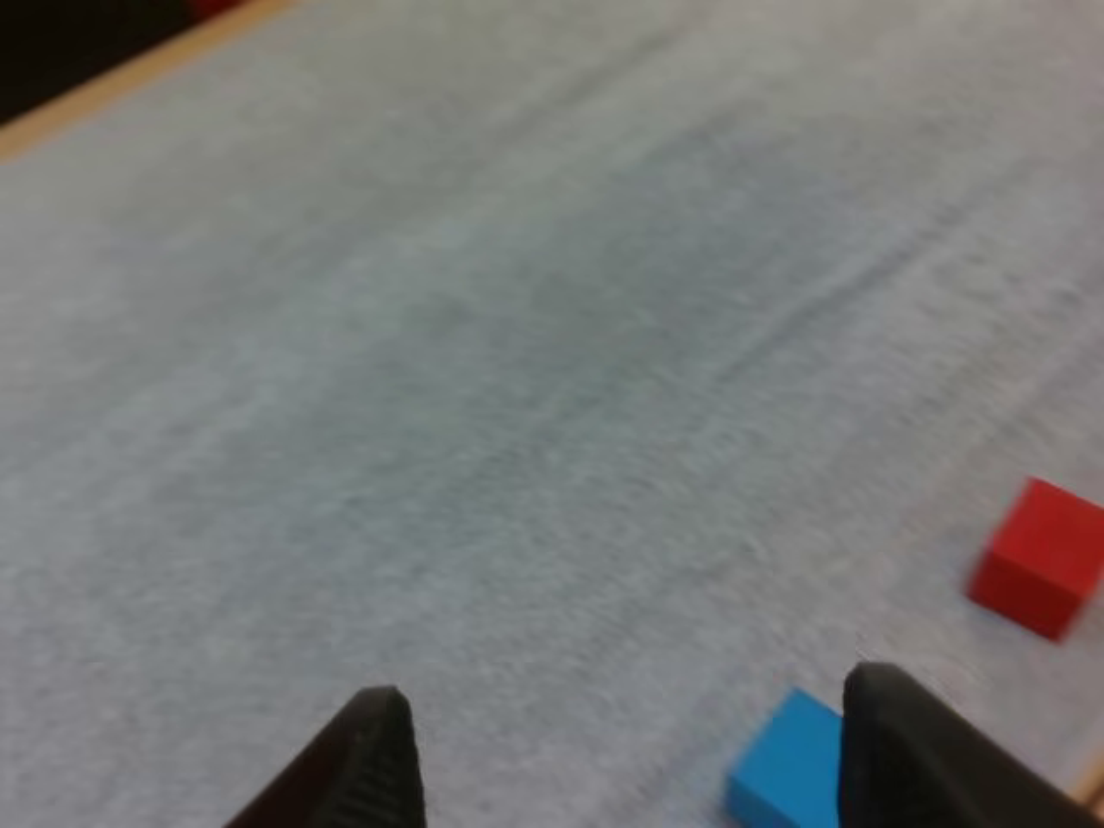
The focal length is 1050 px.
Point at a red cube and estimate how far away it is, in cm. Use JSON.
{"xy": [1039, 559], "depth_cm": 38.6}
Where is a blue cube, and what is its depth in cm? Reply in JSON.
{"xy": [789, 763], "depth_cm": 34.9}
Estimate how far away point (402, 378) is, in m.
0.520
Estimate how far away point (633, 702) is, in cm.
40.9
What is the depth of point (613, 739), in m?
0.401
